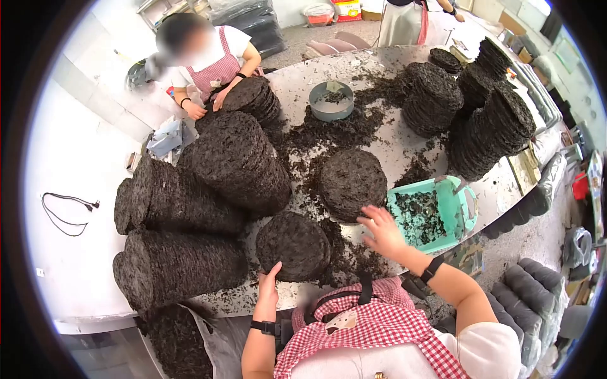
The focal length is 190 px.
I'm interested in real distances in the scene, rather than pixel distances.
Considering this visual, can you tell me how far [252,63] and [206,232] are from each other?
33.58 inches

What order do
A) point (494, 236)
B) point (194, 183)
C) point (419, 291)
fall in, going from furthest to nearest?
point (494, 236) > point (194, 183) > point (419, 291)

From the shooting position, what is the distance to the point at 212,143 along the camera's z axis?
429 millimetres

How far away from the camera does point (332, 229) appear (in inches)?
26.94

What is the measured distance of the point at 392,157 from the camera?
73.4 centimetres

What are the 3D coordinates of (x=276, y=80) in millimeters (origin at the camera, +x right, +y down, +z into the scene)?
(-238, -614, 885)

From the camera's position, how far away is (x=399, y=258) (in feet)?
1.360

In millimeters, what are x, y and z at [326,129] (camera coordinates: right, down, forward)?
(24, -273, 774)

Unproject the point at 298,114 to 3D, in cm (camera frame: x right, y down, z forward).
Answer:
(-10.2, -36.3, 81.7)

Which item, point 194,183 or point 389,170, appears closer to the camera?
point 194,183

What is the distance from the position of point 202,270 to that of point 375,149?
0.744 m

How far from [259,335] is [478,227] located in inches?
34.58

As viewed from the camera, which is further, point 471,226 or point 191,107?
point 191,107

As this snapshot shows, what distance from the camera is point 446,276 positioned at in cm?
33.0

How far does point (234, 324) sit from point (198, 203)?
0.658m

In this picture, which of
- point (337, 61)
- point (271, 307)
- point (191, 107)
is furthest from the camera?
point (337, 61)

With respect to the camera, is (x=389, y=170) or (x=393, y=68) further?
(x=393, y=68)

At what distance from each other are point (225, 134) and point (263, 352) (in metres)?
0.543

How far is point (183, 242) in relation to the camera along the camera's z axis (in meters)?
0.405

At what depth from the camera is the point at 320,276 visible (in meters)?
0.649

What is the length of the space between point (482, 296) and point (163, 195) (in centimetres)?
77.5

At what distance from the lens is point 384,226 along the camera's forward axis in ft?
1.499

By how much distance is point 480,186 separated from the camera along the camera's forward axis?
0.652 metres
